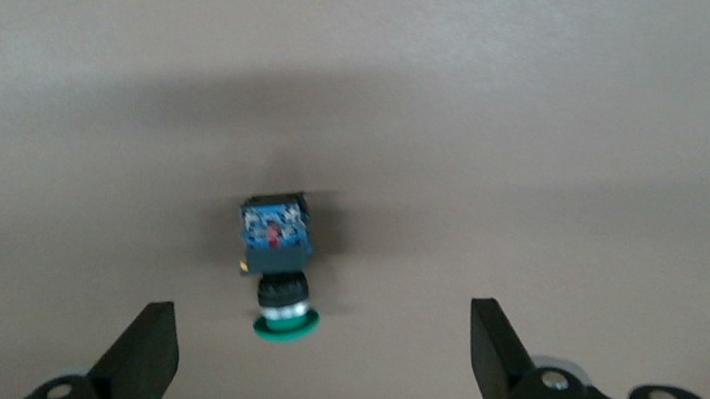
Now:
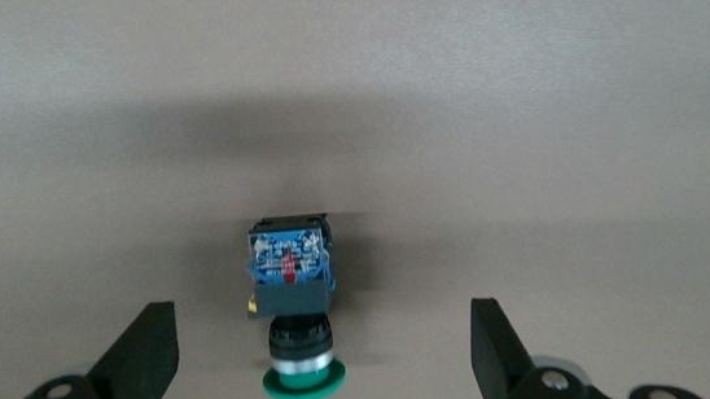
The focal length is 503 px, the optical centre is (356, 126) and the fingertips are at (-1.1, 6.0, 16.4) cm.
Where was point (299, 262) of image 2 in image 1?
[281, 231]
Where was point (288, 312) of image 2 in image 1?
[272, 271]
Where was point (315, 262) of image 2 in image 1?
[294, 231]
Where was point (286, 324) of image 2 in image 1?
[271, 280]
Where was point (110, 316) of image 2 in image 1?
[109, 270]
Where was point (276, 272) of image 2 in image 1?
[263, 239]
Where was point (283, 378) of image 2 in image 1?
[268, 323]
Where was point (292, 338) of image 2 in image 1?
[275, 291]
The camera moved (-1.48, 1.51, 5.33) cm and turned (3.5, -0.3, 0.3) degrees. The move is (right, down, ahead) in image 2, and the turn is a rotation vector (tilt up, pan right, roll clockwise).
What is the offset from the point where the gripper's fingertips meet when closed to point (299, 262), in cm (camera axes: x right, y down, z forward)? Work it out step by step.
Match in image 1: (281, 231)
Lens distortion: small
Corrected for the turn = (281, 231) rotated by (-3.5, 0.3, -0.3) degrees = (283, 264)
Disparity in x = 283 - 299 = -16 px
Pixels from centre = 283 - 356 = -73 px
Depth = (focal length · move right - pixels from centre · move ahead) / disparity = (503 · (-1.48) - (-73) · 5.33) / (-16) = (-744.44 - (-389.09)) / (-16) = -355.35 / (-16) = 22.2 cm
Right of the camera = (x - centre x) · depth / focal length = (299 - 356) · 22.2 / 503 = -2.5 cm
Down from the camera = (y - centre y) · depth / focal length = (262 - 126) · 22.2 / 503 = 6.0 cm
From the fingertips = (right, down, depth) - fingertips = (-2.5, 6.0, 22.2) - (-1.1, 6.0, 16.4) = (-1.4, 0.0, 5.8) cm
Is that point where the fingertips would close? no
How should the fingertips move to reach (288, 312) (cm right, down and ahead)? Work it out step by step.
Match in image 1: (272, 271)
Lens distortion: small
Corrected for the turn = (272, 271) rotated by (-3.5, 0.3, -0.3) degrees = (274, 305)
Disparity in x = 274 - 288 = -14 px
Pixels from centre = 274 - 356 = -82 px
Depth = (focal length · move right - pixels from centre · move ahead) / disparity = (503 · (-1.48) - (-82) · 5.33) / (-14) = (-744.44 - (-437.06)) / (-14) = -307.38 / (-14) = 22.0 cm
Right of the camera = (x - centre x) · depth / focal length = (288 - 356) · 22.0 / 503 = -3.0 cm
Down from the camera = (y - centre y) · depth / focal length = (312 - 126) · 22.0 / 503 = 8.1 cm
From the fingertips = (right, down, depth) - fingertips = (-3.0, 8.1, 22.0) - (-1.1, 6.0, 16.4) = (-1.9, 2.1, 5.6) cm
Is that point where the fingertips would close? no
